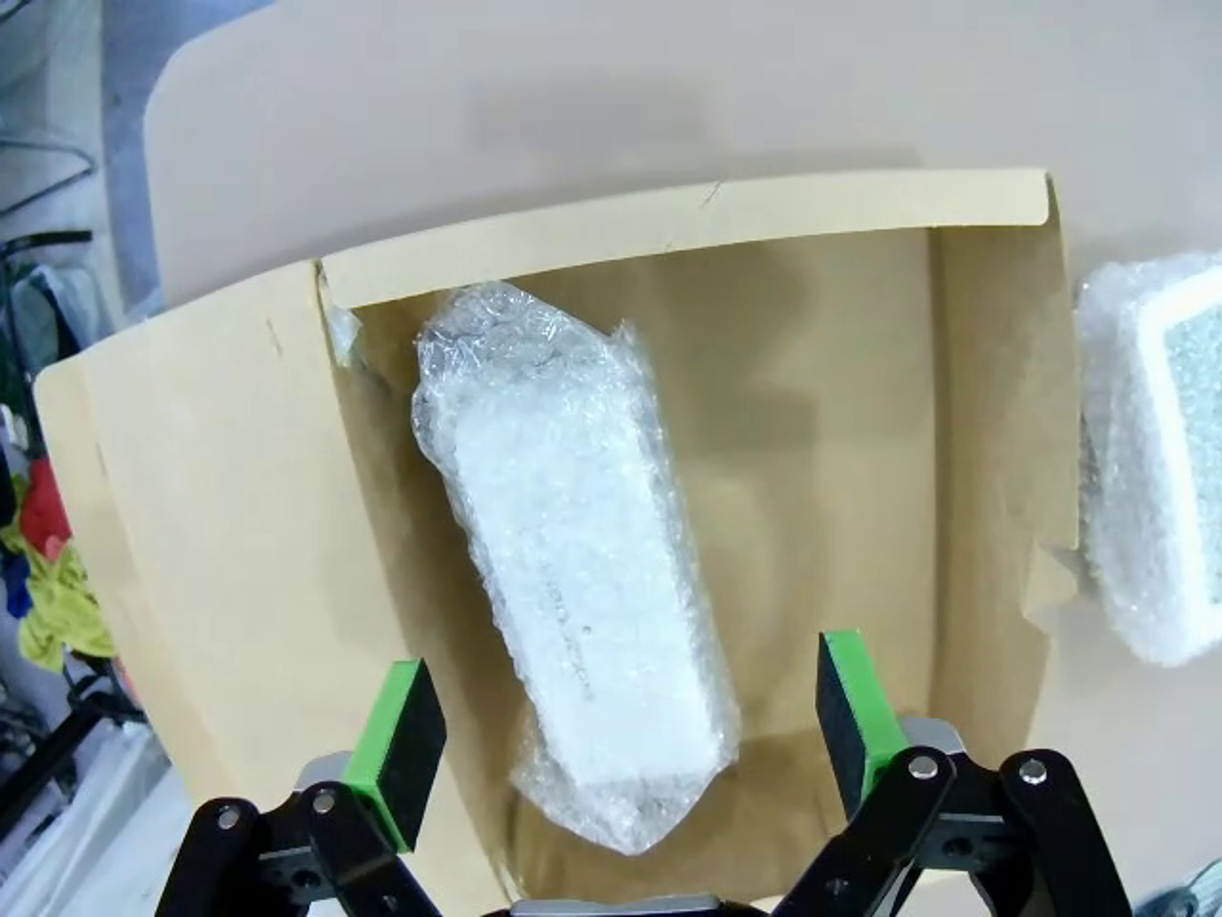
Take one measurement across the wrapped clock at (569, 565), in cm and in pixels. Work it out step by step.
Real span ≈ 5.8 cm
Endpoints: (483, 588), (690, 535)
Apparent span = √((690 - 483)² + (588 - 535)²) = 214 px
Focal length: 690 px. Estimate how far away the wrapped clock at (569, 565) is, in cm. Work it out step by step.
Distance = focal length × real span / apparent span = 690 × 5.8 / 214 = 18.7 cm
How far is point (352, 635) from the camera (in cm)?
18.3
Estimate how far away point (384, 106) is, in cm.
21.6
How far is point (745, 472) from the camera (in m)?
0.250
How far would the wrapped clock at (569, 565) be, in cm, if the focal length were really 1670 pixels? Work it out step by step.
Distance = focal length × real span / apparent span = 1670 × 5.8 / 214 = 45.3 cm
